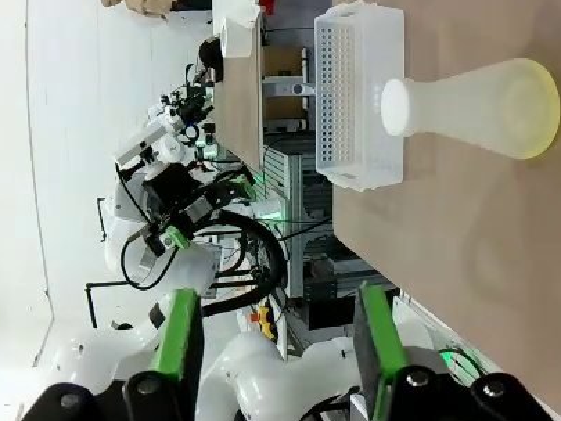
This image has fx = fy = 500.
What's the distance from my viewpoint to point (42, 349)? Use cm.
Close to 381.9 cm.
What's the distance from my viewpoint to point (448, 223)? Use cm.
Close to 65.6 cm.
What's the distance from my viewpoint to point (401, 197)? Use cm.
Close to 77.6 cm.
